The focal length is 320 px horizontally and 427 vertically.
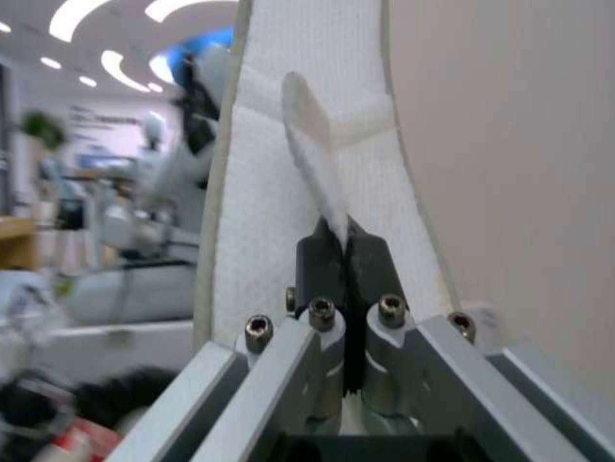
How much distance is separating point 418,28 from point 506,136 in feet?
1.59

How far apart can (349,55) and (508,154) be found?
0.68 metres

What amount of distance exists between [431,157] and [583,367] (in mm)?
582

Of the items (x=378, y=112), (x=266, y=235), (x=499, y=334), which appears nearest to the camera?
(x=266, y=235)

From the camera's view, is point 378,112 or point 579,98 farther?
point 579,98

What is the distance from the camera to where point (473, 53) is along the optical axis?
82.3cm

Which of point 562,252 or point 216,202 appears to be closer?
point 216,202

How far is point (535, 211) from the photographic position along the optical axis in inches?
26.35

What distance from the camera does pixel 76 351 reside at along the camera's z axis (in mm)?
585

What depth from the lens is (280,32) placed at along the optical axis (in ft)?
0.70

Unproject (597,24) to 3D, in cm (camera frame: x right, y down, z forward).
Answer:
(50.1, -26.7, 54.4)

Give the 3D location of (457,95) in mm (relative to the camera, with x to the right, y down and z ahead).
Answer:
(427, -289, 892)

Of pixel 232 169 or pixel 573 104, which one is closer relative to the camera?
pixel 232 169

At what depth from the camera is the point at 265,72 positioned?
0.650 ft

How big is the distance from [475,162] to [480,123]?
0.07m

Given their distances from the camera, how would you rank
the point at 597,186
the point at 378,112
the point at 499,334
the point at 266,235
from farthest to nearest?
the point at 499,334 > the point at 597,186 > the point at 378,112 > the point at 266,235

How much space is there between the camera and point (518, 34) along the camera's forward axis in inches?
27.29

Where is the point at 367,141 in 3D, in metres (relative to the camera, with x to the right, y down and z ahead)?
(0.036, -0.040, 0.187)

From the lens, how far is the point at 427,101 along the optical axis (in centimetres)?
103.1

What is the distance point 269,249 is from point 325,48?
0.12 metres

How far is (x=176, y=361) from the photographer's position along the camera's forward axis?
623mm

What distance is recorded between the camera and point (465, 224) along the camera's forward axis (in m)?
0.88

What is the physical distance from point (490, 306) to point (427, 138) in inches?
17.98
